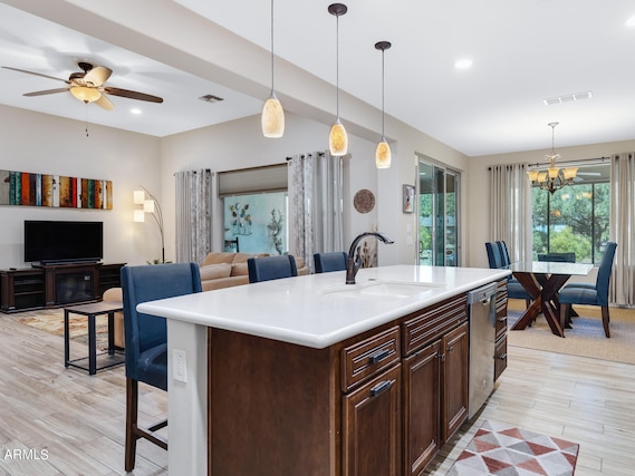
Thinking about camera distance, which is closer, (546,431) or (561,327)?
(546,431)

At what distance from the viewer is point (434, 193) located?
21.9 ft

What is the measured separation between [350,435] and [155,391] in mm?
2321

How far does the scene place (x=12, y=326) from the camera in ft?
17.5

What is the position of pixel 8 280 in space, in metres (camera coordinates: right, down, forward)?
(-4.57, 0.63, 6.12)

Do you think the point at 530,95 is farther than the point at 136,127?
No

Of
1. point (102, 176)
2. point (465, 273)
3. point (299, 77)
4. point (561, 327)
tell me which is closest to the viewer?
point (465, 273)

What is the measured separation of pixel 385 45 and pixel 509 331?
3589 millimetres

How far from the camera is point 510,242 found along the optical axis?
23.9 feet

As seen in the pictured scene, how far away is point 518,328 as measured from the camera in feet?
15.9

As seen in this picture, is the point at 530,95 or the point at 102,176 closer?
the point at 530,95

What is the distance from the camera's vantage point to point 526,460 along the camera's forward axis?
6.94ft

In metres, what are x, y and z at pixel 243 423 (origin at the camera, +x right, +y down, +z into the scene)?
(-0.27, 0.67, 1.48)

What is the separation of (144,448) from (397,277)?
186 centimetres

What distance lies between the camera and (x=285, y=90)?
11.7 feet

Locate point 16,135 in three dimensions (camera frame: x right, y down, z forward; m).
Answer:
(-4.72, -1.61, 6.48)

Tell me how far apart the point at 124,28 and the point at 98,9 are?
17 centimetres

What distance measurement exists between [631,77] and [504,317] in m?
2.73

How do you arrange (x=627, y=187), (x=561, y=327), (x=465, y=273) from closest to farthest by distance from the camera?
(x=465, y=273)
(x=561, y=327)
(x=627, y=187)

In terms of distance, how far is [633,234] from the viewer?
618cm

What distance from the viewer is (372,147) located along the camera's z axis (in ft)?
18.5

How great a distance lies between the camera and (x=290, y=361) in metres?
1.36

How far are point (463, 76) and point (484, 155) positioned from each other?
4.16 m
